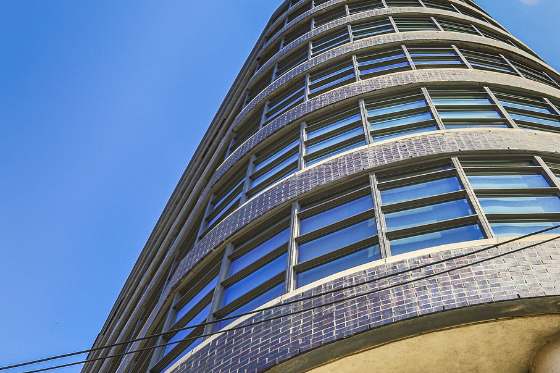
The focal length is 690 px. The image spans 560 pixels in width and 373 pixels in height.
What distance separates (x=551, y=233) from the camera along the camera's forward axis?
845cm

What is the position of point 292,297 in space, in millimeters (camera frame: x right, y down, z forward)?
(168, 1344, 8529)

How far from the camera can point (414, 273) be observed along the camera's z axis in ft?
25.5

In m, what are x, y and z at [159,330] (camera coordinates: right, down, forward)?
(-1.94, 2.34, 11.72)

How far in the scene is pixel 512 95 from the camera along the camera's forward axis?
14.3 metres

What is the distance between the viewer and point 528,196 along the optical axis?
952cm

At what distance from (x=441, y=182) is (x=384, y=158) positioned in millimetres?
1069

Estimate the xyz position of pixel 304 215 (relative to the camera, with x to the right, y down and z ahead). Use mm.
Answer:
(387, 446, 10674)

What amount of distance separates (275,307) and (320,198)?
2.79 meters

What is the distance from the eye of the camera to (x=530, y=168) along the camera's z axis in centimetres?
1033

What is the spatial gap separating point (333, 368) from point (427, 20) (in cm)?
1513

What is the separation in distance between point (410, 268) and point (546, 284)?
4.93ft

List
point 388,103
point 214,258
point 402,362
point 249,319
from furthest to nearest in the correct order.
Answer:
point 388,103
point 214,258
point 249,319
point 402,362

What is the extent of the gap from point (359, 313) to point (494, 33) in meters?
15.3

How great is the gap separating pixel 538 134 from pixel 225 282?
5.70 meters

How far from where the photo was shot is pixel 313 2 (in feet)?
84.3

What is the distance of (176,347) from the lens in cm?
1020

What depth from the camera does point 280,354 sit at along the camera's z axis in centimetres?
752

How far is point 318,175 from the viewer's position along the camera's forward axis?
11156mm

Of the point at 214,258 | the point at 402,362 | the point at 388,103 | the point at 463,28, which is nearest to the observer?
the point at 402,362

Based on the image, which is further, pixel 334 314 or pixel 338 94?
pixel 338 94

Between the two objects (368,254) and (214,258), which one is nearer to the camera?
(368,254)

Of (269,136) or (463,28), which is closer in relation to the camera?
(269,136)
